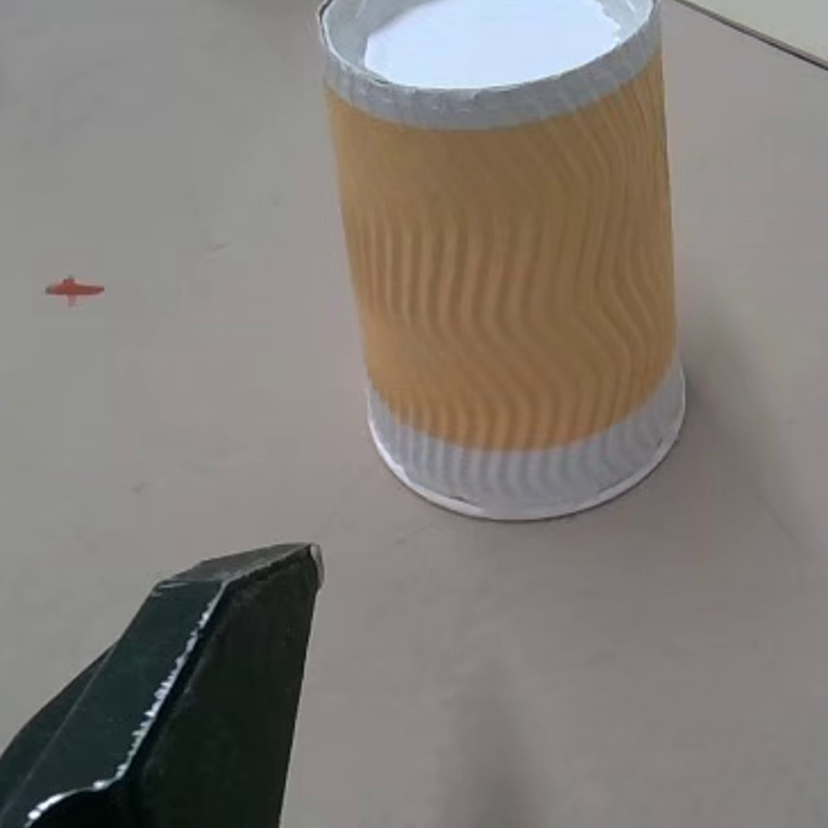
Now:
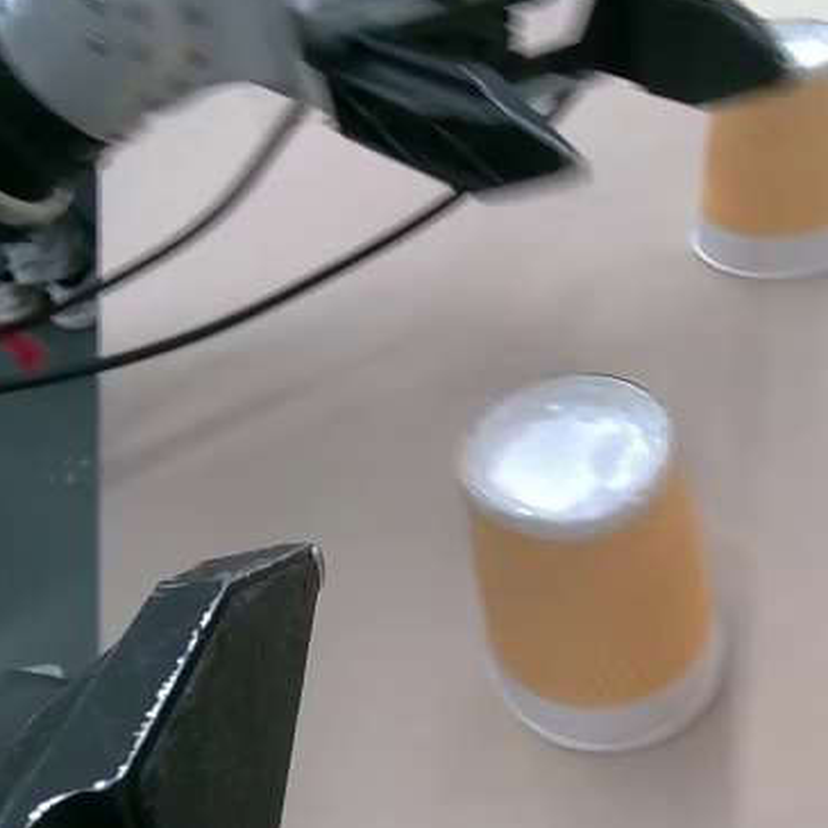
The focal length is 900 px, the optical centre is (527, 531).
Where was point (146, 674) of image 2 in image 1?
on the gripper
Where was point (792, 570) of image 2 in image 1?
[287, 274]
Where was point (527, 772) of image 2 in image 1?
out of view
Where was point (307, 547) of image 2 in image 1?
on the gripper
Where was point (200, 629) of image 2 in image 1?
on the gripper
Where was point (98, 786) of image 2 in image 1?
on the gripper
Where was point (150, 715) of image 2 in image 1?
on the gripper
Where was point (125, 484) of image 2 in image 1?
out of view
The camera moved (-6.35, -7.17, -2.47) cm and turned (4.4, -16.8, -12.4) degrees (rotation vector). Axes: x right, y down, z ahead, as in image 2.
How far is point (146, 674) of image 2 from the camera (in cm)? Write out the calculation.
Match in image 1: it moves with the camera, so can't triangulate
Estimated depth ≈ 6.5 cm
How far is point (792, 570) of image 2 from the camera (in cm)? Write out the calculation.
Match in image 1: (287, 274)
Lens distortion: small
Corrected for the turn = (287, 274) rotated by (-4.4, 16.8, 12.4) degrees = (607, 337)
Disparity in y = 337 − 570 = -233 px
Pixels from centre = 337 − 531 = -194 px
Depth = (focal length × move down − pixels from centre × move ahead) ÷ disparity = (900 × (-7.17) − (-194) × (-2.47)) ÷ (-233) = (-6453 − 479.18) ÷ (-233) = -6932.18 ÷ (-233) = 29.8 cm
